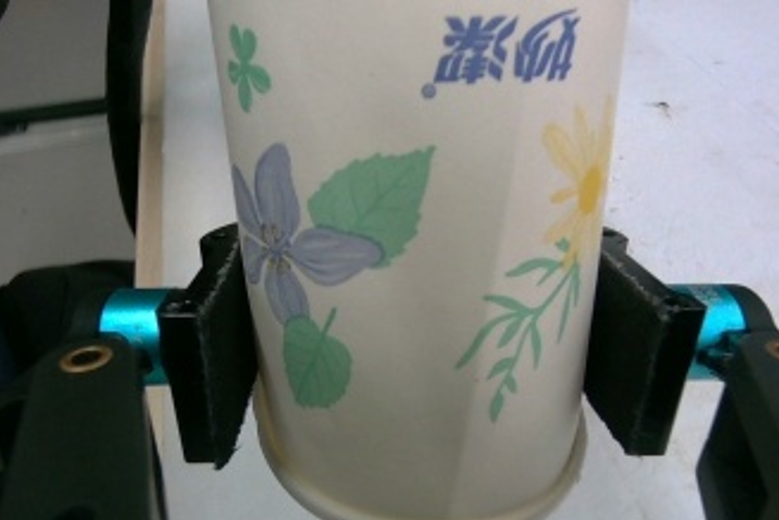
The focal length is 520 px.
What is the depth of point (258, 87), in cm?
6.8
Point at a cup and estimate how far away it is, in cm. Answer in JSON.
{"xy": [422, 239], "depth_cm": 6.9}
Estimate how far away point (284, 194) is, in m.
0.072
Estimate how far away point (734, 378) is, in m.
0.070
